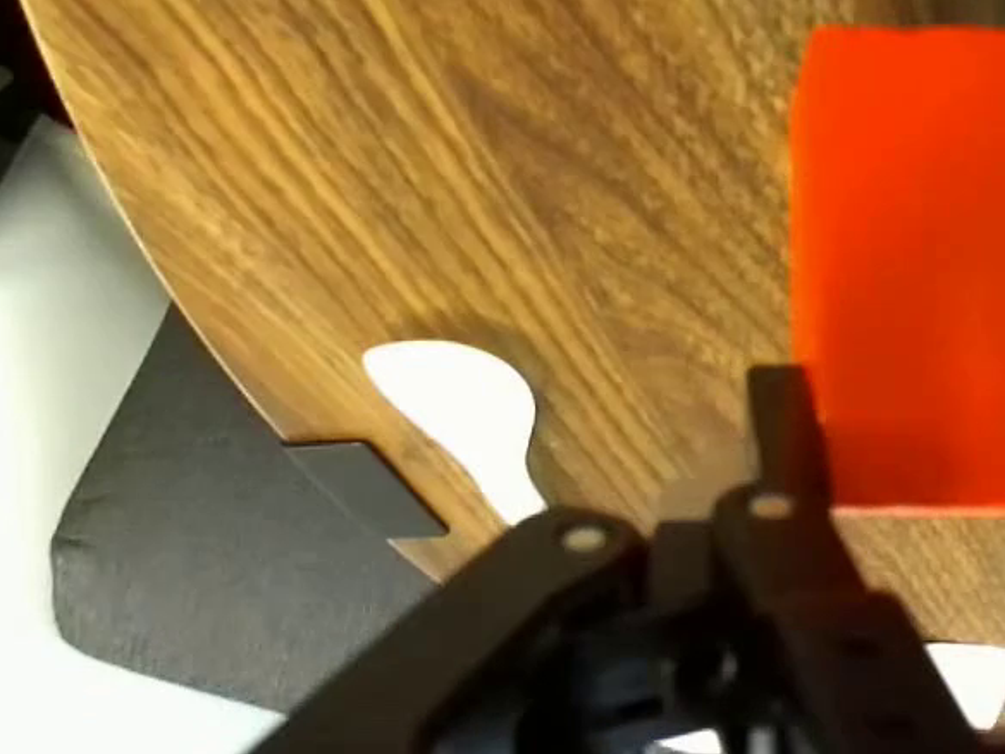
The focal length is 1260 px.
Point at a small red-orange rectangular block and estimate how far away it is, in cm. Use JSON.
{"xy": [928, 247], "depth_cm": 15.5}
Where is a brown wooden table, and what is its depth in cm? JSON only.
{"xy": [536, 38], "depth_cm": 21.9}
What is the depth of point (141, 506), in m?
1.390
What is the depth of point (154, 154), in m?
0.258
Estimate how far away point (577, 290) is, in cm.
27.2
